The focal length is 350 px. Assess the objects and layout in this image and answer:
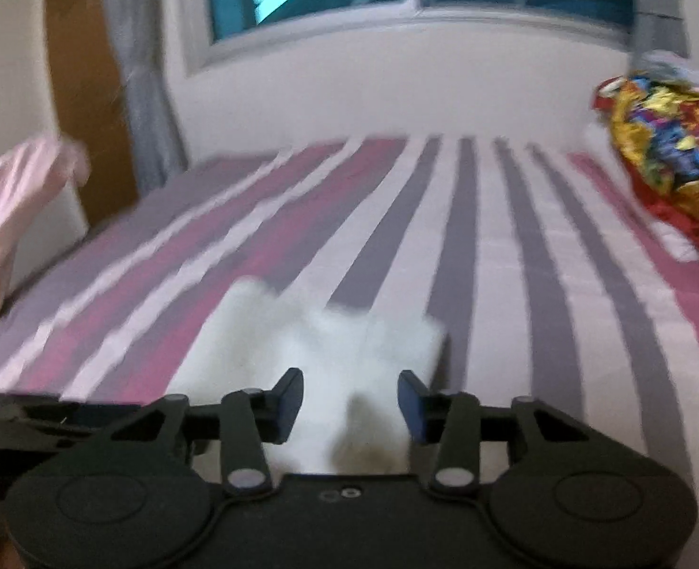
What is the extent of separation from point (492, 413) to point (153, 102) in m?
1.487

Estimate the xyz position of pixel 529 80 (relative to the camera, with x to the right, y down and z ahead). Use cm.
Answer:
(53.6, -61.1, 83.0)

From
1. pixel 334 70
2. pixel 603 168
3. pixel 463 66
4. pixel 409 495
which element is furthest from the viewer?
pixel 334 70

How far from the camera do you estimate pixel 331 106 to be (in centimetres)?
106.8

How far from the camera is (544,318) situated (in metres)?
0.305

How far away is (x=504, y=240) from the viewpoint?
0.443 m

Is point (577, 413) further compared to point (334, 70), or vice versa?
point (334, 70)

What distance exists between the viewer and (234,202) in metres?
0.731

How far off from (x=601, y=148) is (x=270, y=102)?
1.036 metres

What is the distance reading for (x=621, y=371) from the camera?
233 mm

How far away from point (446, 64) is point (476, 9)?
236 mm

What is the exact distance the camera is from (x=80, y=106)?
4.205 ft

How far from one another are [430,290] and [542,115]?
876mm

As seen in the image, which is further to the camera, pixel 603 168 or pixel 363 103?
pixel 363 103

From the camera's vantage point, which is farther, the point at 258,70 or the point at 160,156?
the point at 160,156

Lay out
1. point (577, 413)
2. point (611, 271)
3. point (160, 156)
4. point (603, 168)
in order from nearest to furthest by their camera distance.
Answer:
point (577, 413)
point (611, 271)
point (603, 168)
point (160, 156)

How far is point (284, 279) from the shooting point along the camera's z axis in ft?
1.394

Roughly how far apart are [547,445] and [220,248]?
54.2 cm

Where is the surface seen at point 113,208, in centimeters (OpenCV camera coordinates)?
(-128.1, -42.0, 158.0)

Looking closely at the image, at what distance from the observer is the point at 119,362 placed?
1.069 ft

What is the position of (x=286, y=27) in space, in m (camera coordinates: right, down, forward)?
(-0.220, -0.897, 0.984)

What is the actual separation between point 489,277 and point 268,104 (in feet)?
3.497

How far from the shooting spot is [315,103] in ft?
3.522
